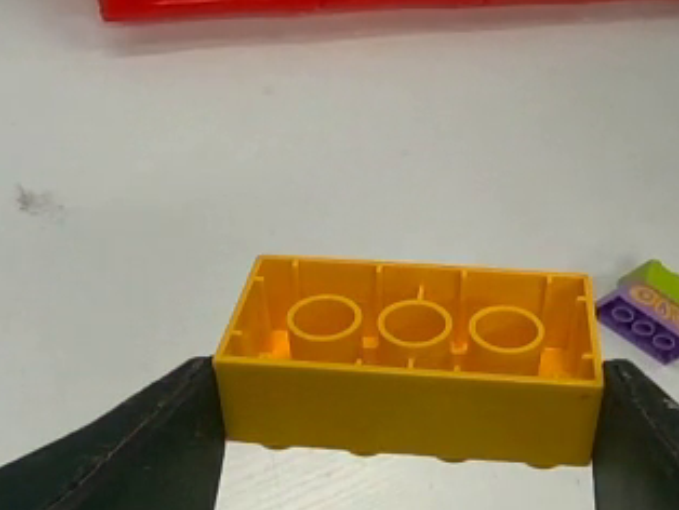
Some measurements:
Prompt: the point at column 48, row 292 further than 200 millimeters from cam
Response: Yes.

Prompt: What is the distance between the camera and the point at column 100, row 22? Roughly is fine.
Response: Approximately 450 millimeters.

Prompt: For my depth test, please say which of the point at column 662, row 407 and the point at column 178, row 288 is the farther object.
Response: The point at column 178, row 288.

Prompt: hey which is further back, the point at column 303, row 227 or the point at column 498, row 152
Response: The point at column 498, row 152.

